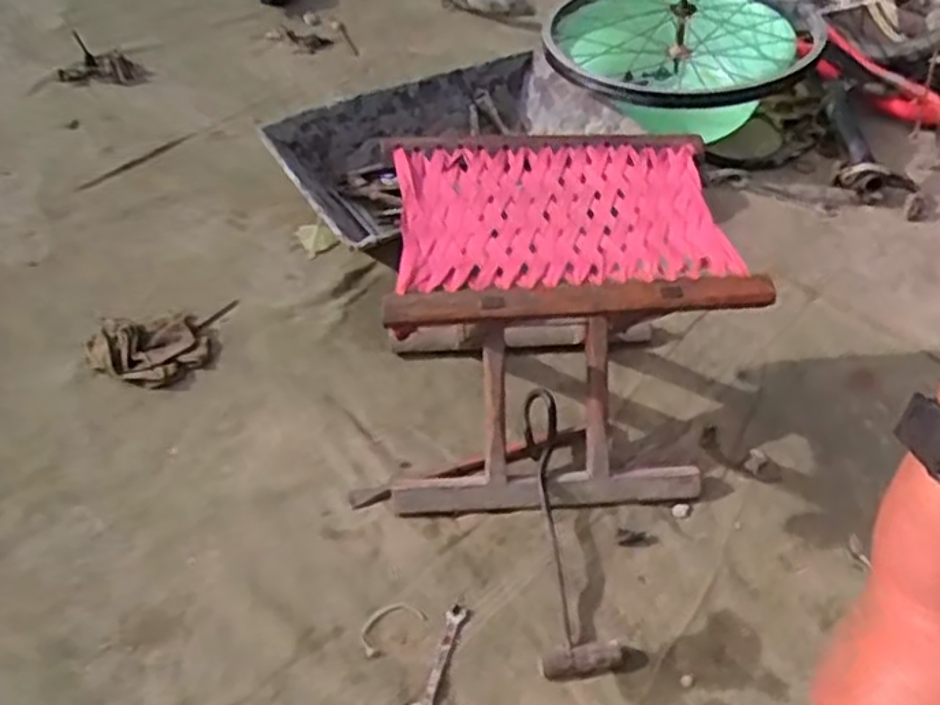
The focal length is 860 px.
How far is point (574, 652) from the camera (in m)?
0.844
